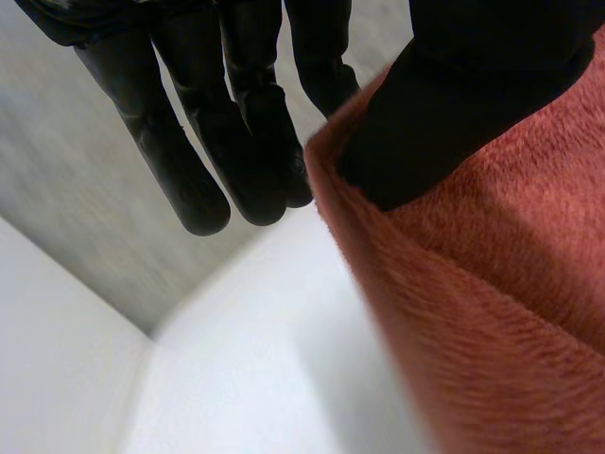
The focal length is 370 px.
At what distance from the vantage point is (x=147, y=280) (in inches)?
24.74

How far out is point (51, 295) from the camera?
1.707ft

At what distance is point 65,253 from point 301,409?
50.9cm

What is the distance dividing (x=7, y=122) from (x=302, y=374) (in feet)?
1.81

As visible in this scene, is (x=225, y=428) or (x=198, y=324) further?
(x=198, y=324)

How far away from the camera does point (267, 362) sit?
329 millimetres

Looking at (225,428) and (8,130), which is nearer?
(225,428)

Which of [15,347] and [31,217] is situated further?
[31,217]

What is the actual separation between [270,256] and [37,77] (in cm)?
41.6

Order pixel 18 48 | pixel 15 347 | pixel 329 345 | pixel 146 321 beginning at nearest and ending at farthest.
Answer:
pixel 329 345
pixel 15 347
pixel 18 48
pixel 146 321

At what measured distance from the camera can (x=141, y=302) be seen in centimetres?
63.5

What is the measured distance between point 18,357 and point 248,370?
0.27 metres

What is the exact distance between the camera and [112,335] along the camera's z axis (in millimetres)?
560

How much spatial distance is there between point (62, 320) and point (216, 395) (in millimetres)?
292

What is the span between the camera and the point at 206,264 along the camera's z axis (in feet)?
2.11

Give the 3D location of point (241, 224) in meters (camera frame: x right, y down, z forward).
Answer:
(-0.106, -0.009, 0.640)

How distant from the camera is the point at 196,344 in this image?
47.4cm

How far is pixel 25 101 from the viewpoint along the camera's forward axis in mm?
523

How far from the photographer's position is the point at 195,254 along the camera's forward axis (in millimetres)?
635

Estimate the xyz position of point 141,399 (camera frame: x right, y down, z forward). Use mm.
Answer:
(-206, 215, 467)

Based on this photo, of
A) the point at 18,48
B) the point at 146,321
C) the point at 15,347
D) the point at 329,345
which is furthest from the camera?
the point at 146,321

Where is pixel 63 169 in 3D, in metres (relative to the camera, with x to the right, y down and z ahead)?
(-0.362, -0.091, 0.556)

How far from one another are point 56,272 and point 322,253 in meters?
0.43
